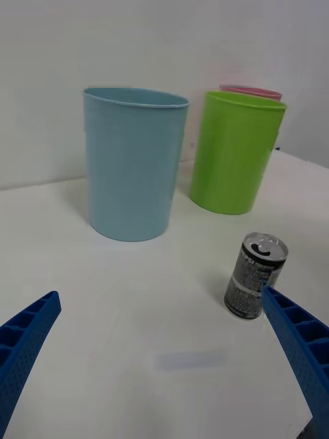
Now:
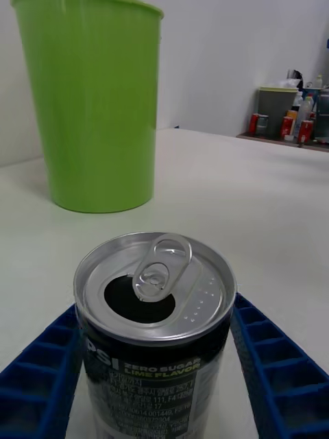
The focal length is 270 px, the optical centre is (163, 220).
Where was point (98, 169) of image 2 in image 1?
[226, 188]
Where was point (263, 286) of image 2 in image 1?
[307, 274]
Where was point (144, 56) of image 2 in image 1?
[270, 132]
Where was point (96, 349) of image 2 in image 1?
[247, 259]
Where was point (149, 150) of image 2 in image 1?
[258, 181]
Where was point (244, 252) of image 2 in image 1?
[302, 256]
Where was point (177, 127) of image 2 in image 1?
[277, 148]
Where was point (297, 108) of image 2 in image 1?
out of view
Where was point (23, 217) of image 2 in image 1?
[176, 205]
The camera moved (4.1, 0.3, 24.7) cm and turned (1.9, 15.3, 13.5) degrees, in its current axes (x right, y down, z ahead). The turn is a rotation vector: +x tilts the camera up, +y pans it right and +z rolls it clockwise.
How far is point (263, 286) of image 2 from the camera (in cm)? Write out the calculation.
Same point in image 1: (307, 274)
Lens distortion: small
Without the rotation = (307, 274) rotated by (-1.9, -15.3, -13.5) degrees = (234, 254)
Shift in y = 254 − 286 = -32 px
Pixels from centre = 254 − 220 = 34 px
Depth = (focal length × move down − pixels from centre × move ahead) / shift = (270 × 0.3 − 34 × 24.7) / (-32) = (81 − 839.8) / (-32) = -758.8 / (-32) = 23.7 cm
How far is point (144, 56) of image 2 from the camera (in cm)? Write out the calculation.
Same point in image 1: (270, 132)
Lens distortion: small
Without the rotation = (270, 132) rotated by (-1.9, -15.3, -13.5) degrees = (172, 133)
Shift in y = 133 − 56 = 77 px
Pixels from centre = 133 − 220 = -87 px
Depth = (focal length × move down − pixels from centre × move ahead) / shift = (270 × 0.3 − (-87) × 24.7) / 77 = (81 − (-2148.9)) / 77 = 2229.9 / 77 = 29.0 cm
